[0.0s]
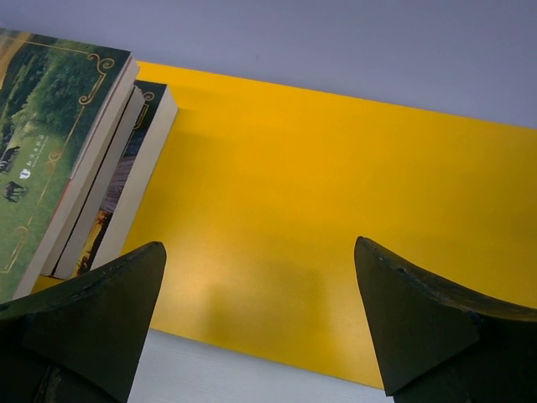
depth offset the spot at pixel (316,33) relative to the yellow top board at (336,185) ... 4.6 inches
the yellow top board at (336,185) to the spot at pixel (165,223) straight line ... 4.7 inches
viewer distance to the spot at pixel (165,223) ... 8.8 inches
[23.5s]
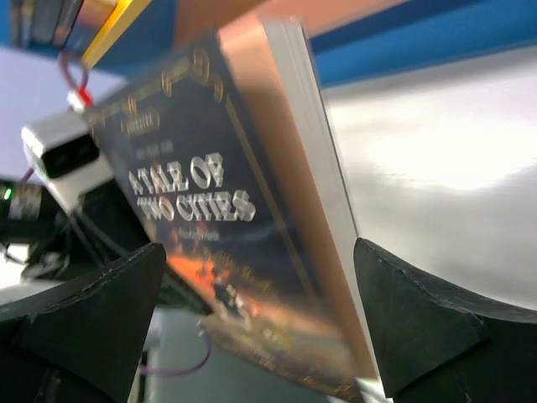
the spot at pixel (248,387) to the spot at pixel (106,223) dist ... 18.4 inches
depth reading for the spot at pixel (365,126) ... 16.1 inches
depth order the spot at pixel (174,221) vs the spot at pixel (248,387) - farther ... The spot at pixel (248,387)
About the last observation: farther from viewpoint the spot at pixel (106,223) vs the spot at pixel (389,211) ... The spot at pixel (389,211)
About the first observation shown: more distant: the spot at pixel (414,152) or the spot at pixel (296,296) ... The spot at pixel (414,152)
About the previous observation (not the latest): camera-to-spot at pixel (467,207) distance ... 8.8 inches
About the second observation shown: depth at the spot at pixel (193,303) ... 9.9 inches
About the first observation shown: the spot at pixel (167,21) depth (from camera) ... 14.5 inches
